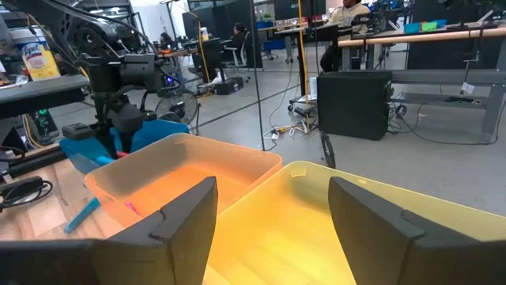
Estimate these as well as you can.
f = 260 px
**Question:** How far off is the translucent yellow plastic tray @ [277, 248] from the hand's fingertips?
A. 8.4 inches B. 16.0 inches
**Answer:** A

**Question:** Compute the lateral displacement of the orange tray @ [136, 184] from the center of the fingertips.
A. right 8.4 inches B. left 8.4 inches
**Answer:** B

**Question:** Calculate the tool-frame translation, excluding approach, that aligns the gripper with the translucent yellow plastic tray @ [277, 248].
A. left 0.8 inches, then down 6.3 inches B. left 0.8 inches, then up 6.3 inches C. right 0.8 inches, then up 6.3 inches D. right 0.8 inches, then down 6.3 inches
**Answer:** D

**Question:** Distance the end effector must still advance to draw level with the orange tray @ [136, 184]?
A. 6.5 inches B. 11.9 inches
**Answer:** B

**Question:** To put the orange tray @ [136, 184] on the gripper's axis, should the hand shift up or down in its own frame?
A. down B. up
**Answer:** A

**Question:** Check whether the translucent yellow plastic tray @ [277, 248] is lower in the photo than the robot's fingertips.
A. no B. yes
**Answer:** B

